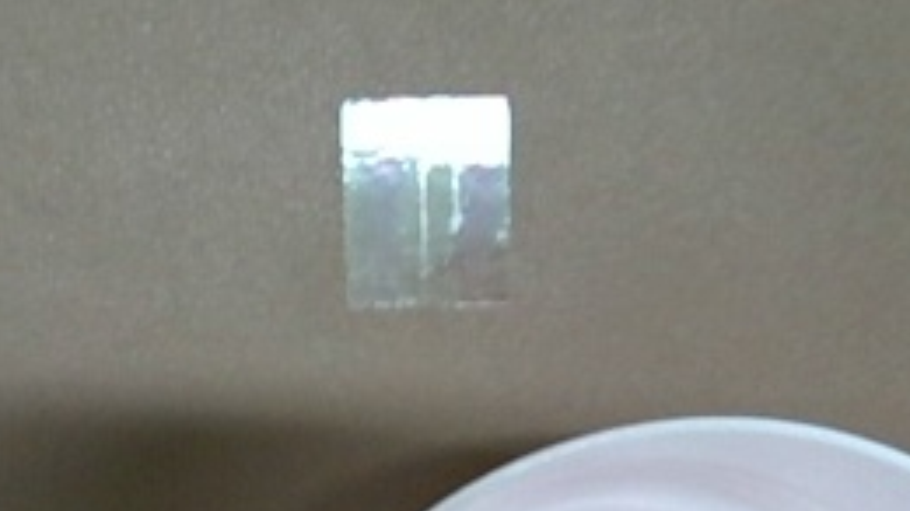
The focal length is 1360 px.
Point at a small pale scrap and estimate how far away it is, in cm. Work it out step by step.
Position in the image: (425, 159)
Endpoints: (425, 96), (425, 306)
Apparent size = 306 - 96 = 210 px
True size ≈ 3.0 cm
Depth = focal length · true size / apparent size = 1360 · 3.0 / 210 = 19.4 cm
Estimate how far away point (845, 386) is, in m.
0.200
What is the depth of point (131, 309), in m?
0.194
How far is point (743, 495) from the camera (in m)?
0.183
